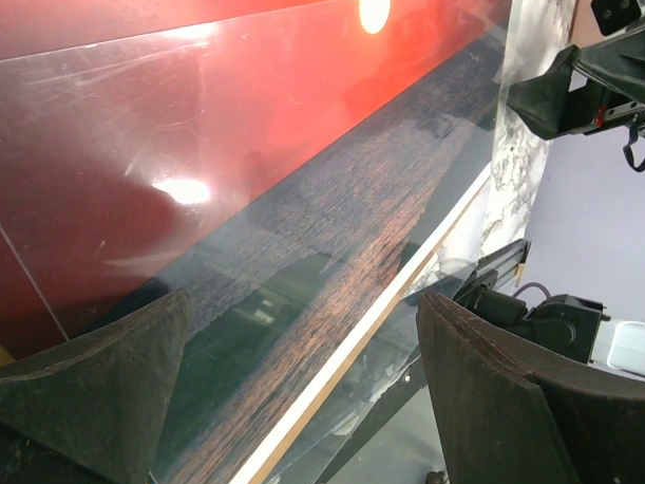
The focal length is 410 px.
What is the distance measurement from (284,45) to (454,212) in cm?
27.6

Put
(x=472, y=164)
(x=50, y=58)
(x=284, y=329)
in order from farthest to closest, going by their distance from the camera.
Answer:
(x=472, y=164)
(x=284, y=329)
(x=50, y=58)

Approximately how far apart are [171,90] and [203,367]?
0.112 m

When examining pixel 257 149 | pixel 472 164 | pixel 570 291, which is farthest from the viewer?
pixel 570 291

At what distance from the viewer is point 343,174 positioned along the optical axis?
219 mm

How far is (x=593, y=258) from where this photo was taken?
724 mm

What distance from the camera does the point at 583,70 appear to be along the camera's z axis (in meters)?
0.324

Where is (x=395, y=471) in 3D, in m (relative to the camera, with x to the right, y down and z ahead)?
(0.092, 0.290, 0.512)

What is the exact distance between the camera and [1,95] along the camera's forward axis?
0.314ft

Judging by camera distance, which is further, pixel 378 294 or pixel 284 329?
pixel 378 294

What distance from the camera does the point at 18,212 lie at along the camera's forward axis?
10.5 cm

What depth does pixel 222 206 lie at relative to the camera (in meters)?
0.159

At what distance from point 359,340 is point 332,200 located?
0.124m

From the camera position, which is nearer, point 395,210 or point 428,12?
point 428,12

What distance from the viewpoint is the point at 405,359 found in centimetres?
40.5

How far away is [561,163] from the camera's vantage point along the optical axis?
2.364ft

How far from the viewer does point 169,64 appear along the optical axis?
0.125 m

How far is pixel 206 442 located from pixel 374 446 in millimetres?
268

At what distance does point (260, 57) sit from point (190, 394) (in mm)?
139

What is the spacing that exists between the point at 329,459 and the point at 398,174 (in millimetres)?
227

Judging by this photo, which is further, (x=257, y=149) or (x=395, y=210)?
(x=395, y=210)

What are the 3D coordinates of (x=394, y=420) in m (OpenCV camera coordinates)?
(0.077, 0.191, 0.438)

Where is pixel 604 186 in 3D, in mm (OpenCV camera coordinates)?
(476, -94, 693)
